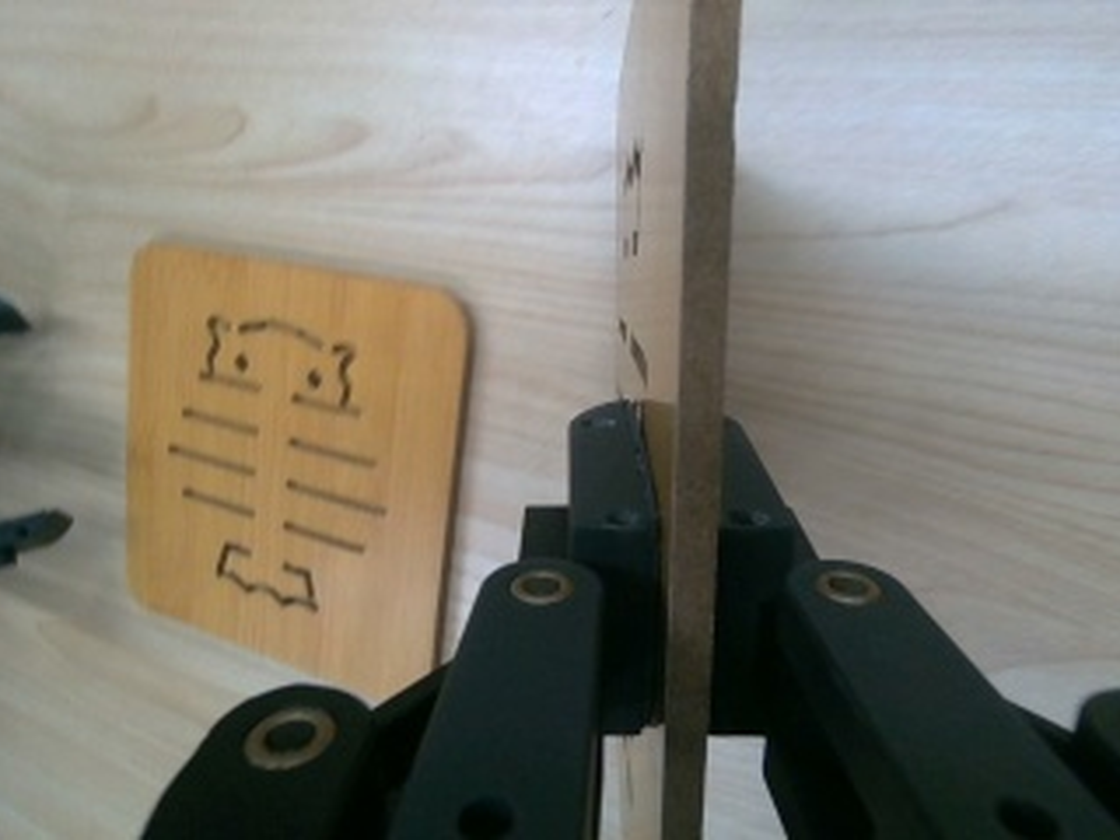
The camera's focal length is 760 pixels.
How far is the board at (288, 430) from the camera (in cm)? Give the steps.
True size ≈ 13.7 cm
Edge pixels: (265, 652), (305, 269)
Apparent size = √((305 − 265)² + (652 − 269)²) = 385 px
Depth = focal length × true size ÷ apparent size = 760 × 13.7 ÷ 385 = 27.0 cm
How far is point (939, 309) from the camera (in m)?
0.185
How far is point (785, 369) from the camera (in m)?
0.201
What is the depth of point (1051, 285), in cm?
17.6
